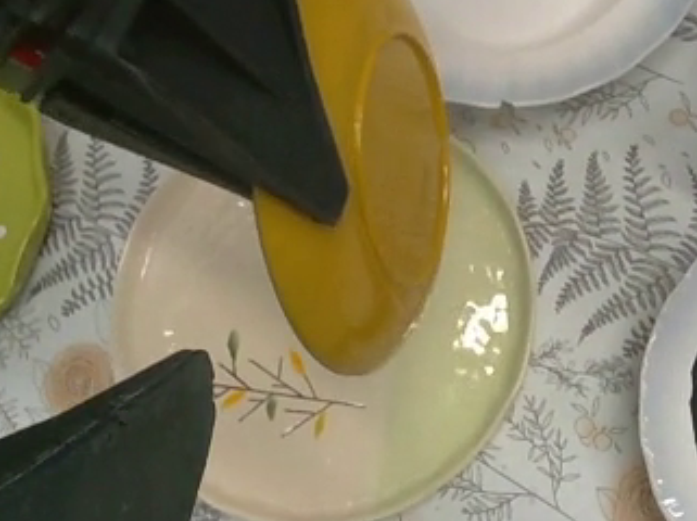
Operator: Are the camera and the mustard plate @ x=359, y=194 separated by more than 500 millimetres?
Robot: No.
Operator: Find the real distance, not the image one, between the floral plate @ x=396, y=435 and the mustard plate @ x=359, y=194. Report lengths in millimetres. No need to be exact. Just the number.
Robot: 185
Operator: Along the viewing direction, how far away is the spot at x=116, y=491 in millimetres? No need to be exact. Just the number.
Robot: 111
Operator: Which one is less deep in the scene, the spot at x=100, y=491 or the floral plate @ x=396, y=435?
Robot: spot at x=100, y=491
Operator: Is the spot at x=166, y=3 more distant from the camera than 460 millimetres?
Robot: No.
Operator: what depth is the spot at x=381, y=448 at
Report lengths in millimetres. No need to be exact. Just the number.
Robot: 405
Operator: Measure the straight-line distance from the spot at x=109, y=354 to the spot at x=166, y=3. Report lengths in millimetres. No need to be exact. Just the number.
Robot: 280
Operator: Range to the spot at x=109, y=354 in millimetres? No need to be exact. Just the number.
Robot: 449
